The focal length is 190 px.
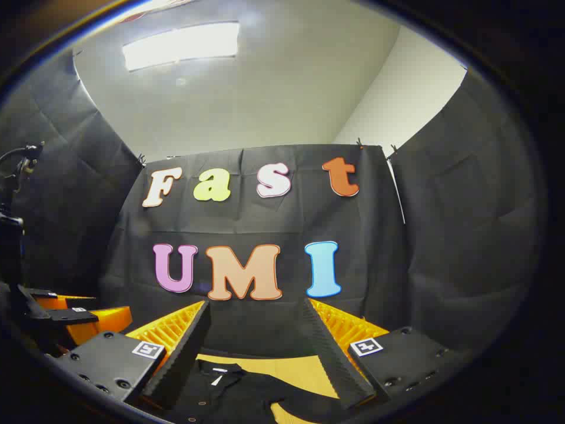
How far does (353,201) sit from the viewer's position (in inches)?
39.81

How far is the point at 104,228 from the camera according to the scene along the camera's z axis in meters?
0.793

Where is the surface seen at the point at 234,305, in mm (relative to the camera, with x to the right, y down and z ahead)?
(-204, 476, 758)

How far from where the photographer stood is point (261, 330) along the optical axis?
0.704 meters

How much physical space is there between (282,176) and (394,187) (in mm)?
702

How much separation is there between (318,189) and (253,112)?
1624 millimetres

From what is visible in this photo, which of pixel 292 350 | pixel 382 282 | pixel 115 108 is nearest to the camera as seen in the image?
pixel 292 350

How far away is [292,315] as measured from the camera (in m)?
0.735

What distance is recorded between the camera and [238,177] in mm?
1089

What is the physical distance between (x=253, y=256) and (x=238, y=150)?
2.593 feet

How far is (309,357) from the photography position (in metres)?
0.640

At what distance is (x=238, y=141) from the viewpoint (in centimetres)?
241.5

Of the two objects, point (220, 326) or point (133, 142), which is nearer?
point (220, 326)

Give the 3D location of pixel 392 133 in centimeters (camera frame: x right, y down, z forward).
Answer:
(97.5, -77.8, 135.9)

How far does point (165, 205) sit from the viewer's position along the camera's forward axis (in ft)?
3.285

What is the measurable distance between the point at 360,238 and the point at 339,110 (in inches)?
75.95

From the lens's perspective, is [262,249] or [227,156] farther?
[227,156]

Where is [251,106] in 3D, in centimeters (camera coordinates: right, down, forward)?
(-30.2, -139.1, 193.0)

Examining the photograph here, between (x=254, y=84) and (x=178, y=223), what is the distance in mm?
1785

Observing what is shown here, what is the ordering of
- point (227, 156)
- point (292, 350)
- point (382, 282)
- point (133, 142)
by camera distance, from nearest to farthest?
point (292, 350) → point (382, 282) → point (227, 156) → point (133, 142)

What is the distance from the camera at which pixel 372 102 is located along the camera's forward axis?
5.307 ft

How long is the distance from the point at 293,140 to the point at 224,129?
36.11 inches
